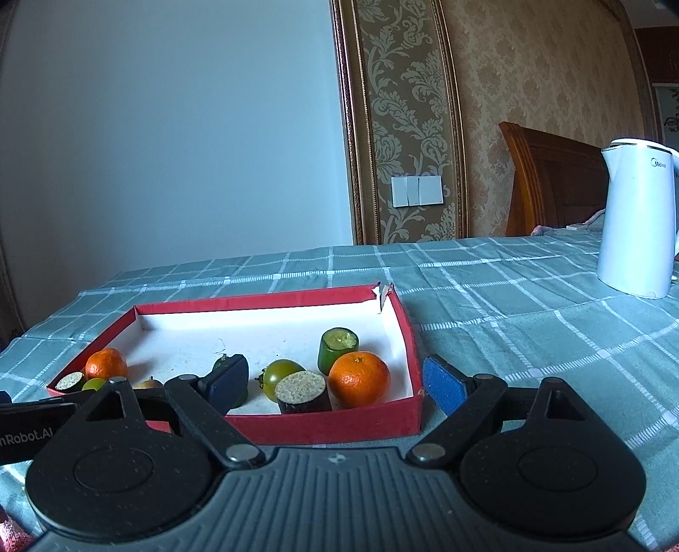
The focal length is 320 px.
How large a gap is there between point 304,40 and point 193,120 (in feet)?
1.32

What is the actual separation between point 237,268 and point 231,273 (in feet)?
0.10

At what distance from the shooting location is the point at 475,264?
0.50 meters

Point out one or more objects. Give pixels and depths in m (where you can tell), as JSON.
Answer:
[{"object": "green stub", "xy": [338, 348], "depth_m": 0.248}, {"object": "green tomato", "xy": [282, 374], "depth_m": 0.218}, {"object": "white kettle", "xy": [637, 221]}, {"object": "box", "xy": [327, 427], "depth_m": 0.177}]

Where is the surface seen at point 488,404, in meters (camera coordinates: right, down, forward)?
(0.040, 0.032, 0.072)

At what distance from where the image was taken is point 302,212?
0.90 metres

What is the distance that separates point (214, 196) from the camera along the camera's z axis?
32.72 inches

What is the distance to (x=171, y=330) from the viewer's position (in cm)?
35.0

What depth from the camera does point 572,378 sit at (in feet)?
0.67

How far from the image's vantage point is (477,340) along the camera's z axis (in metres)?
0.28

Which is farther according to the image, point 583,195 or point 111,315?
point 583,195

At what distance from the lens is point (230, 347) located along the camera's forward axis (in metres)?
0.31

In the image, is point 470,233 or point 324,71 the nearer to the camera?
point 324,71

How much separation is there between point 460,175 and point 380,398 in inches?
36.11

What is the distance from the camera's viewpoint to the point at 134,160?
74.0cm

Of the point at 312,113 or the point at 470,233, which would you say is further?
the point at 470,233

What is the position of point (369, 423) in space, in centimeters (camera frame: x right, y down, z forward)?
(2.0, 8.5, 17.8)

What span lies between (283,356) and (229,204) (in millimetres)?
678
